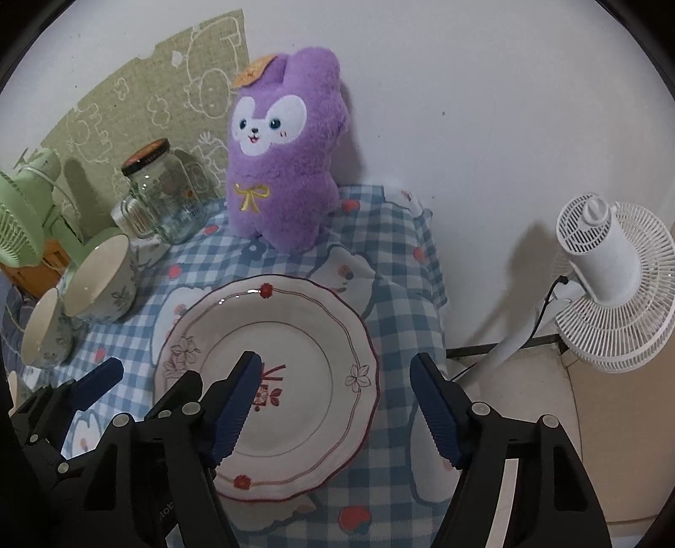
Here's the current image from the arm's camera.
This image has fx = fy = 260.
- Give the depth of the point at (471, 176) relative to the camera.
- about 32 cm
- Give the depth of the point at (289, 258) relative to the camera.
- about 27 cm
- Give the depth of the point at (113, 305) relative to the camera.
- about 21 cm
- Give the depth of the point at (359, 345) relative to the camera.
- about 18 cm
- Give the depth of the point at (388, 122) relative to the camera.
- about 27 cm
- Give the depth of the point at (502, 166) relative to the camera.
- about 30 cm
